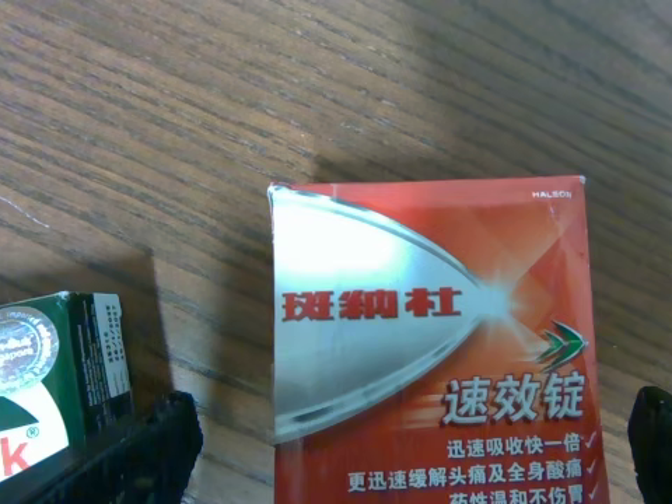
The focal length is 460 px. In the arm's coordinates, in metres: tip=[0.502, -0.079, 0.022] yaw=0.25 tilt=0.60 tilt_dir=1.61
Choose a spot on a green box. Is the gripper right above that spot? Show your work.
Green box: at (23, 371)
Where the gripper would land: (398, 413)
Gap right in the image ≈ -0.076 m
Gap up in the image ≈ 0.008 m
Image right, in the arm's axes = (cos(yaw), sin(yaw)) = (cos(0.25), sin(0.25)) = (0.969, 0.247)
Image up, in the arm's axes = (-sin(yaw), cos(yaw)) = (-0.247, 0.969)
Move = gap right * image right + gap up * image up = -0.076 * (0.969, 0.247) + 0.008 * (-0.247, 0.969) = (-0.076, -0.011) m
New position = tip + move = (0.502, -0.079) + (-0.076, -0.011) = (0.426, -0.090) m
Distance to move = sqrt((-0.076)^2 + (-0.011)^2) = 0.077 m
Lined up (within 0.02 m)? 0.077 >= 0.02, so no
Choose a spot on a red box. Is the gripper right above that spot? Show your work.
Red box: at (429, 308)
Where the gripper would land: (398, 413)
Gap right in the image ≈ 0.005 m
Gap up in the image ≈ 0.021 m
Image right, in the arm's axes = (cos(yaw), sin(yaw)) = (cos(0.25), sin(0.25)) = (0.969, 0.247)
Image up, in the arm's axes = (-sin(yaw), cos(yaw)) = (-0.247, 0.969)
Move = gap right * image right + gap up * image up = 0.005 * (0.969, 0.247) + 0.021 * (-0.247, 0.969) = (0.000, 0.022) m
New position = tip + move = (0.502, -0.079) + (0.000, 0.022) = (0.502, -0.057) m
Distance to move = sqrt(0.000^2 + 0.022^2) = 0.022 m
Lined up (within 0.02 m)? 0.022 >= 0.02, so no
